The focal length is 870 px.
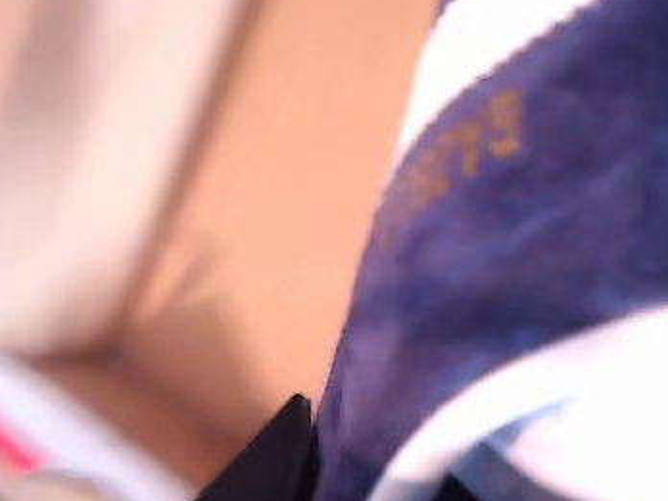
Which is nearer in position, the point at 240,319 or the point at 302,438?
the point at 302,438

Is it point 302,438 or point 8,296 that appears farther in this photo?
point 8,296

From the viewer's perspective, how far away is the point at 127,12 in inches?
14.53

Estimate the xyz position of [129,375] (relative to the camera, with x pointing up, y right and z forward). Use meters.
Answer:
(-0.061, -0.099, 0.422)

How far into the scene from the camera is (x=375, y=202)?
373mm

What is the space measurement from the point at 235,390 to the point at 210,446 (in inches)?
1.11

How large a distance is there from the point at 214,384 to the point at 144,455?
0.043 metres

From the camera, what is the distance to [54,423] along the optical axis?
0.366 metres

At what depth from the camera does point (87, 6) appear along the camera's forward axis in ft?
1.153

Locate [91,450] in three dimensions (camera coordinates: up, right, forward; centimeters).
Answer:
(-8.4, -10.2, 36.7)

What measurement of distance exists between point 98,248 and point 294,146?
10.4cm

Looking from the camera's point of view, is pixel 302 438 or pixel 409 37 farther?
pixel 409 37

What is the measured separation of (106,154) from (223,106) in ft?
0.201

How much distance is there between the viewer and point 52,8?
0.339 metres

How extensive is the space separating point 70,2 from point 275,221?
0.127 m

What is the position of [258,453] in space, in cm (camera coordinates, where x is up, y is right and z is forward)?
(-2.5, -0.9, 10.8)

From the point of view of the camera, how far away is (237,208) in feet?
1.331

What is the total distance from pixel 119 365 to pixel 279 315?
3.65 inches

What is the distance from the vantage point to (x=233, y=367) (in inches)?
15.61

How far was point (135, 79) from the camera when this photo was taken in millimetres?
388

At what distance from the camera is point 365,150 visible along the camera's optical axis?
37.7 centimetres
